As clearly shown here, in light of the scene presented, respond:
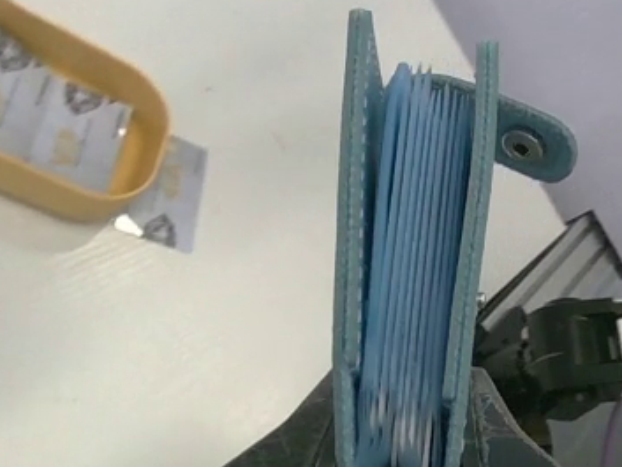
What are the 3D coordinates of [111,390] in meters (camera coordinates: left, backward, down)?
(0.116, -0.476, 0.094)

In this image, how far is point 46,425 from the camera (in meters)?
0.448

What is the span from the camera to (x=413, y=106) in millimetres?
114

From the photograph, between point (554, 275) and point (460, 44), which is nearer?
point (554, 275)

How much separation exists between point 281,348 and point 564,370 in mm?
205

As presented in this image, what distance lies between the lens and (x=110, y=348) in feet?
1.595

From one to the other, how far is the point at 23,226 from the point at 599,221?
0.613m

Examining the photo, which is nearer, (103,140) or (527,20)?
(103,140)

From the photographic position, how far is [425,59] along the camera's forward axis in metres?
0.784

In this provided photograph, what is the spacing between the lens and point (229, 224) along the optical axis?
570 mm

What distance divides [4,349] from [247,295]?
0.531 feet

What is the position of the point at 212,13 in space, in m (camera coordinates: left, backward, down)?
(0.074, -0.637, -0.172)

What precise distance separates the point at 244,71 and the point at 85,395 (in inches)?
11.41

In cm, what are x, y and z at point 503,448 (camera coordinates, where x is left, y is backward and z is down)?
(-2.4, -9.3, 2.7)

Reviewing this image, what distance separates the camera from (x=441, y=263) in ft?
0.344

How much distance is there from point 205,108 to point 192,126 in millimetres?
21

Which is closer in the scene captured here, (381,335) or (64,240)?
(381,335)

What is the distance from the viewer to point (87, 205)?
18.89 inches

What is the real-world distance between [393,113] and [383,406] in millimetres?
43

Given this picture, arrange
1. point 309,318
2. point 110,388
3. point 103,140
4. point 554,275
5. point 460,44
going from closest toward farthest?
point 110,388 < point 103,140 < point 309,318 < point 554,275 < point 460,44

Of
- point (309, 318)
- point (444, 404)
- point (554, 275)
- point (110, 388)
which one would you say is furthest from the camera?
point (554, 275)

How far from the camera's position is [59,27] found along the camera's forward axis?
50.1cm

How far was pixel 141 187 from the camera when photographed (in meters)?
0.494
